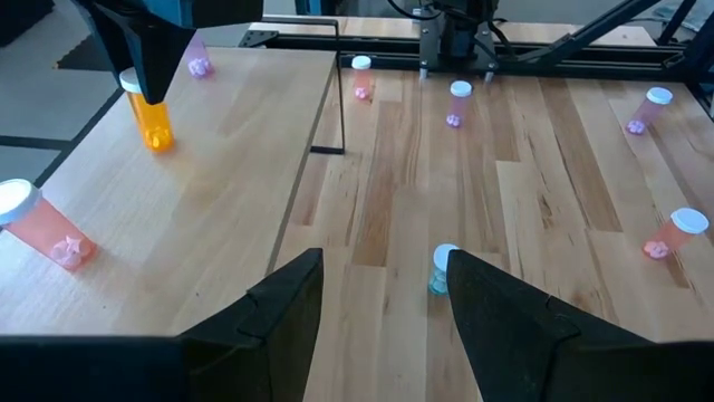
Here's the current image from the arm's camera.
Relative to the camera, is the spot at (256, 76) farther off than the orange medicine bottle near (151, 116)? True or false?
true
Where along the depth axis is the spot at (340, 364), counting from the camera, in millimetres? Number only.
331
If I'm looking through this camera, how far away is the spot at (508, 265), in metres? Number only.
0.387
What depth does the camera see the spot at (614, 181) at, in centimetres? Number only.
45.4
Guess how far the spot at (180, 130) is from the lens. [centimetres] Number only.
31.2
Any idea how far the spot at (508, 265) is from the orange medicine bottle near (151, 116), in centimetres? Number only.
36.7
